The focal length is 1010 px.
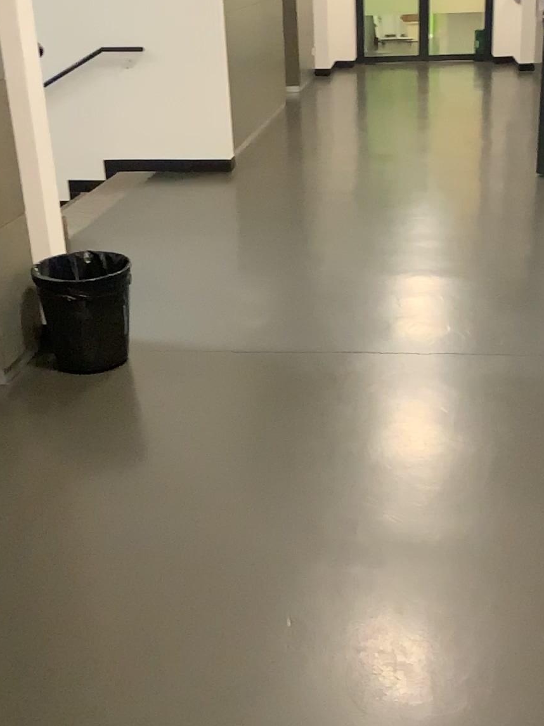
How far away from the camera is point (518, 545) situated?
2.68 m

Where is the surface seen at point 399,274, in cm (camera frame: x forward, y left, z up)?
(490, -62, 43)

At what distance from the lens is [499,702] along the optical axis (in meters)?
2.14

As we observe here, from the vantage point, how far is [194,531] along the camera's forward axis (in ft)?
9.37

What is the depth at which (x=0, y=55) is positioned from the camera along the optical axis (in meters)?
3.70

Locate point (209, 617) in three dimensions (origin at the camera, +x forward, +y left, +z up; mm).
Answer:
(2488, 150, -614)

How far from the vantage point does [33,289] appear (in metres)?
3.84

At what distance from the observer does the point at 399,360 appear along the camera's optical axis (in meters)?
3.92

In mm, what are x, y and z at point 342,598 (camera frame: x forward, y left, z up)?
(2526, -176, -582)

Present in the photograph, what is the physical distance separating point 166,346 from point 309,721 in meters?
2.27

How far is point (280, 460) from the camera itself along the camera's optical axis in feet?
10.6

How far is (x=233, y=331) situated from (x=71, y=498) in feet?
4.64

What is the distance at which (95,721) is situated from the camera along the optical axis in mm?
2172

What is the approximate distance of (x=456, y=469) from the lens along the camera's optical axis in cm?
309
